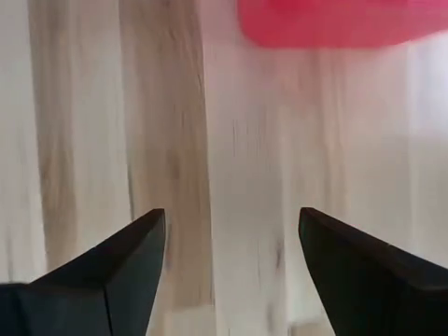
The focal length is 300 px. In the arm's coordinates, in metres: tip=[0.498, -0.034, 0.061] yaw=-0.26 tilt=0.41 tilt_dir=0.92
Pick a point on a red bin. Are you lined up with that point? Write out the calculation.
Red bin: at (283, 23)
Going straight down, the gripper lands at: (209, 204)
Offset right in the image ≈ 0.039 m
Offset up in the image ≈ 0.100 m
Image right, in the arm's axes = (cos(yaw), sin(yaw)) = (cos(-0.26), sin(-0.26)) = (0.966, -0.257)
Image up, in the arm's axes = (-sin(yaw), cos(yaw)) = (0.257, 0.966)
Move = offset right × image right + offset up × image up = 0.039 × (0.966, -0.257) + 0.100 × (0.257, 0.966) = (0.063, 0.087) m
Goal = tip + move = (0.498, -0.034) + (0.063, 0.087) = (0.561, 0.053) m
Distance to move = √(0.063² + 0.087²) = 0.107 m
Lined up (within 0.02 m)? 0.107 ≥ 0.02, so no
